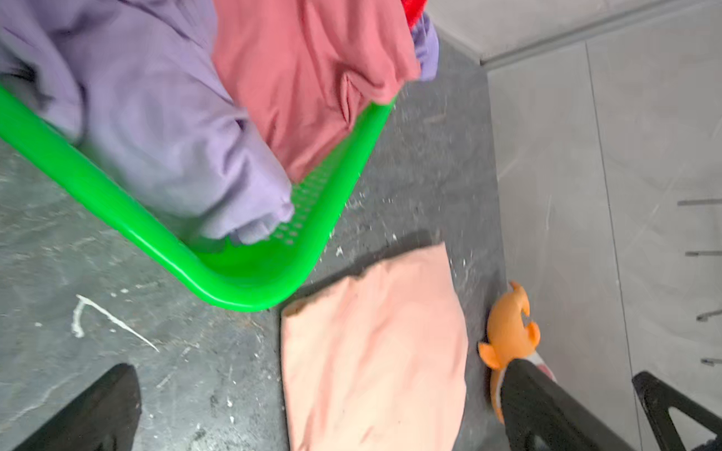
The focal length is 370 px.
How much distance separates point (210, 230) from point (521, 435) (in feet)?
0.64

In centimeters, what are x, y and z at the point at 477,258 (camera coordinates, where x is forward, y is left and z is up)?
(72.5, -21.0, -5.1)

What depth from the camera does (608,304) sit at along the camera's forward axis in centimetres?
77.3

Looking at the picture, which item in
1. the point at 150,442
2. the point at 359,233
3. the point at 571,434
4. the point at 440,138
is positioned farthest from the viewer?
the point at 440,138

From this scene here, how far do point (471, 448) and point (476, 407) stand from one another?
55 millimetres

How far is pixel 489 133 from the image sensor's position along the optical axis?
826 mm

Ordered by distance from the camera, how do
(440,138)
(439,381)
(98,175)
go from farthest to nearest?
(440,138), (439,381), (98,175)

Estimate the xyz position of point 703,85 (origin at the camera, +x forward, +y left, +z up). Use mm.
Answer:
(676, -577, 228)

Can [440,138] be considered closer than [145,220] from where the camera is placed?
No

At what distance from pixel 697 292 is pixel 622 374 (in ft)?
0.60

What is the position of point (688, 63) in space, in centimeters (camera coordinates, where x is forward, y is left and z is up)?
(68.4, -56.4, 26.8)

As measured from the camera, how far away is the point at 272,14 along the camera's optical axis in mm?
286

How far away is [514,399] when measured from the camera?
0.10 m

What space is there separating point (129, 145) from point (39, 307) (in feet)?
0.39

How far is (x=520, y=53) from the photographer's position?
81.5 centimetres

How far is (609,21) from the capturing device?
72.6 centimetres

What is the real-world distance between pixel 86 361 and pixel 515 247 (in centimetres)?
80.8

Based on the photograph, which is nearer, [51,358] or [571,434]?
[571,434]

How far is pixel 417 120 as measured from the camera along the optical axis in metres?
0.60

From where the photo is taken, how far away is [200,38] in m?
0.23

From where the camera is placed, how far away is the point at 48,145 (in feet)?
0.46

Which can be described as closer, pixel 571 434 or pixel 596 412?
pixel 571 434

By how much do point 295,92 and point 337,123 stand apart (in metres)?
0.05
